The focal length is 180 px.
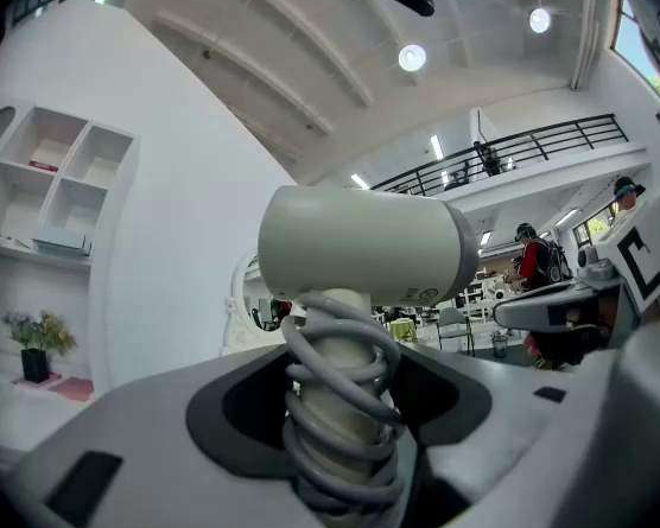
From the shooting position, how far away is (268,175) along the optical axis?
136.0 cm

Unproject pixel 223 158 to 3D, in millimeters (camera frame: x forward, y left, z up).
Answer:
(1049, 754, 733)

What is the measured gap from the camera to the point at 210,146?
974mm

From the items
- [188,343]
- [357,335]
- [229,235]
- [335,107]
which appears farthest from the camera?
[335,107]

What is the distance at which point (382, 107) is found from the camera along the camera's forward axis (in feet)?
11.551

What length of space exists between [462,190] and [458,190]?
0.057 meters

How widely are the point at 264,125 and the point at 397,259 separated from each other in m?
5.541

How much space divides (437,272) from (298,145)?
5.933 meters

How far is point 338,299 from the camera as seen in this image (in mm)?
99

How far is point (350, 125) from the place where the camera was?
407.2cm

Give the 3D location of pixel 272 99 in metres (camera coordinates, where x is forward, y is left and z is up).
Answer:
(3.233, 1.423, 3.896)

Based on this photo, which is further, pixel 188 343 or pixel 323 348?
pixel 188 343

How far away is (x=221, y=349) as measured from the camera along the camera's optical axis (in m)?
0.858

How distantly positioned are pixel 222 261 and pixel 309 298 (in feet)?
3.500

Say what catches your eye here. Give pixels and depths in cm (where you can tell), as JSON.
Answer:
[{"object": "grey cord", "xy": [325, 441]}, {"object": "hair dryer", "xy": [360, 246], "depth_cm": 9.7}]

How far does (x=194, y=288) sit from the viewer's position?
82.2cm

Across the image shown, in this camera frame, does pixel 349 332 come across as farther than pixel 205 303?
No

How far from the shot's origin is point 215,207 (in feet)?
3.210
